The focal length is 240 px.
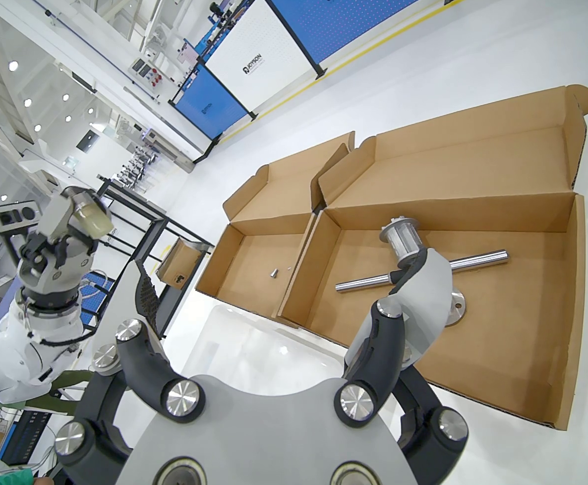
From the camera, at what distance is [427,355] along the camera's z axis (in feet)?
0.959

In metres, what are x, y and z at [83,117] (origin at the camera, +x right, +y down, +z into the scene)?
(-4.030, -2.376, 4.208)

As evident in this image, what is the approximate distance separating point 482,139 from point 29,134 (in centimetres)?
603.0

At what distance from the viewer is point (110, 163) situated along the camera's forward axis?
13.893 ft

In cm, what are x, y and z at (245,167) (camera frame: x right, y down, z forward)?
(-58.7, -89.0, 284.7)

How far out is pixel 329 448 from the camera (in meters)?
0.054

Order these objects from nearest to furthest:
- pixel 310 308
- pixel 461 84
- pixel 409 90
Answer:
pixel 310 308, pixel 461 84, pixel 409 90

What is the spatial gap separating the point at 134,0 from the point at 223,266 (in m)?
5.790

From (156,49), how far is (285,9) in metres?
3.081

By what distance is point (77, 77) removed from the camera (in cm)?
281.5

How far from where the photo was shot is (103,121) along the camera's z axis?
4339 millimetres

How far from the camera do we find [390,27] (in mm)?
2285

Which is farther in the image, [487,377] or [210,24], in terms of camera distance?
[210,24]

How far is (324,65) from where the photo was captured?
114.27 inches

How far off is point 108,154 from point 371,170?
212.48 inches

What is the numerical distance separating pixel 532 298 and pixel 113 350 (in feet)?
1.213

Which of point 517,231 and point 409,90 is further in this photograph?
point 409,90

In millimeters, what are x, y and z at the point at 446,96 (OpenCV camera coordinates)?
(927, -880, 1392)

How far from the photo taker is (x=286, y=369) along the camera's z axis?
16.27 inches

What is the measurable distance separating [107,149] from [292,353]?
5.489 meters

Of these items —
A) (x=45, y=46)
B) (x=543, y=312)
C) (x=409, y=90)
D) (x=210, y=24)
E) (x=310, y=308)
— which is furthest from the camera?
(x=210, y=24)

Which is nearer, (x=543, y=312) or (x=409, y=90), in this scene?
(x=543, y=312)

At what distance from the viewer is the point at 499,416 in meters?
0.227
